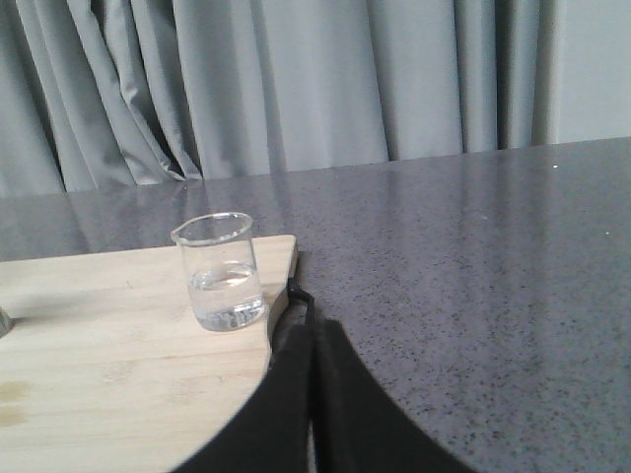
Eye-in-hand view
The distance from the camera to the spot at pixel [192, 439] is 21.2 centimeters.
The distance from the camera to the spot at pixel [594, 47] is 66.5 centimeters.
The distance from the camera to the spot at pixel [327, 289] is 36.8 centimeters.
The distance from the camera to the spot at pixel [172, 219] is 58.9 centimeters.
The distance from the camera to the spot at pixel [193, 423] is 22.2 centimeters.
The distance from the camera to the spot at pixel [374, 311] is 32.9 centimeters.
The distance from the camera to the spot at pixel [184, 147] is 75.4 centimeters.
